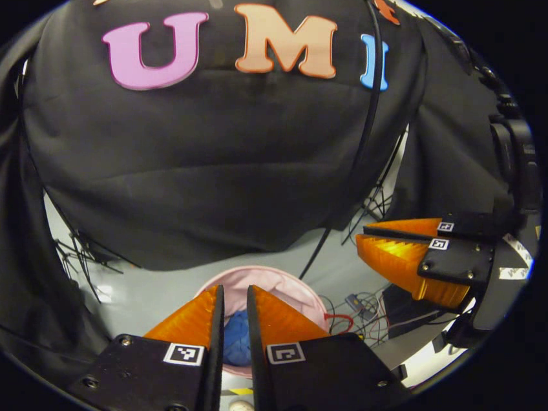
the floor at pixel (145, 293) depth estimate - 703 mm
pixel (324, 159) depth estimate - 705 mm
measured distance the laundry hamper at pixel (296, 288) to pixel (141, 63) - 770 mm
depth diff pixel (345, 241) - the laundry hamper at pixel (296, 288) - 581 mm
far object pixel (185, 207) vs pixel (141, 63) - pixel (185, 207)
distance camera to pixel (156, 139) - 455 mm
